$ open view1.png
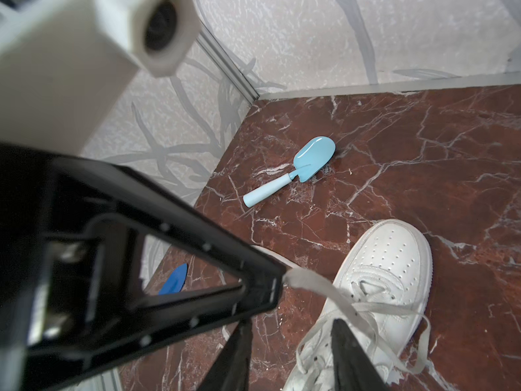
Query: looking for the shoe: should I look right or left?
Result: right
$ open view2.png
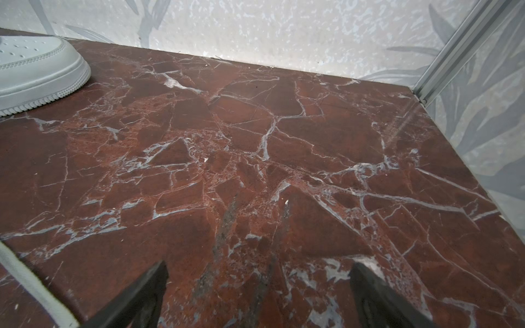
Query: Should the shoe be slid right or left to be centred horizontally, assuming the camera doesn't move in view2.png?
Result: right
